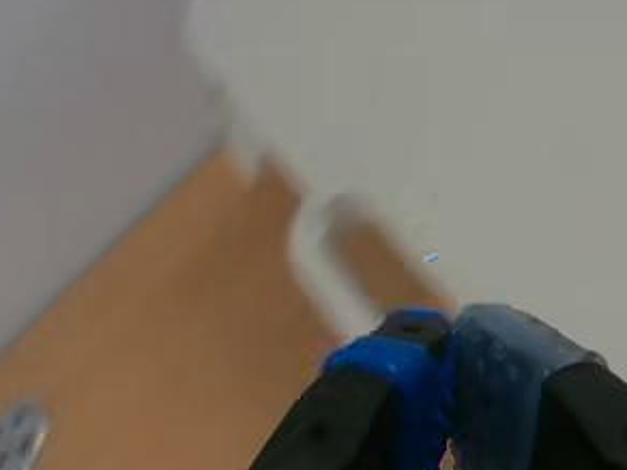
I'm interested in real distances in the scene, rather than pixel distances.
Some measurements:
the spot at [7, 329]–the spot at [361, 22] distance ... 20.4 inches
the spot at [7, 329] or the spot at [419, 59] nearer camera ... the spot at [419, 59]
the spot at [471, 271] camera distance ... 14.1 inches
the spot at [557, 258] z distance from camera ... 13.4 inches
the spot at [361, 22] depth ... 18.4 inches
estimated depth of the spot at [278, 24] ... 19.7 inches
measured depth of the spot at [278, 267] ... 27.6 inches
